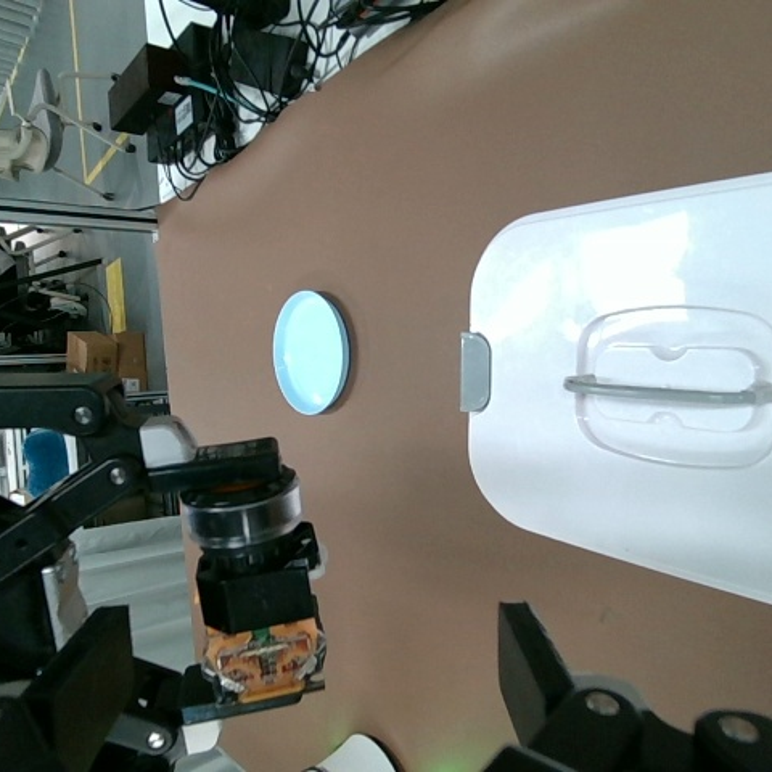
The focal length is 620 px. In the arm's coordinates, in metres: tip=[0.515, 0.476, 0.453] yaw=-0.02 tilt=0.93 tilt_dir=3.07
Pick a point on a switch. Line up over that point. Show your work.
Switch: at (258, 603)
Where the gripper would land: (765, 465)
Offset right in the picture ≈ -0.022 m
Offset up in the picture ≈ -0.003 m
Picture right, in the arm's axes = (cos(yaw), sin(yaw)) = (cos(-0.02), sin(-0.02)) = (1.000, -0.020)
Picture up, in the arm's axes = (-sin(yaw), cos(yaw)) = (0.020, 1.000)
Move = offset right * picture right + offset up * picture up = -0.022 * (1.000, -0.020) + (-0.003) * (0.020, 1.000) = (-0.022, -0.003) m
New position = tip + move = (0.515, 0.476) + (-0.022, -0.003) = (0.493, 0.473) m
Length of the move = sqrt((-0.022)^2 + (-0.003)^2) = 0.022 m
Lined up to begin with (within 0.02 m)? 0.022 >= 0.02, so no
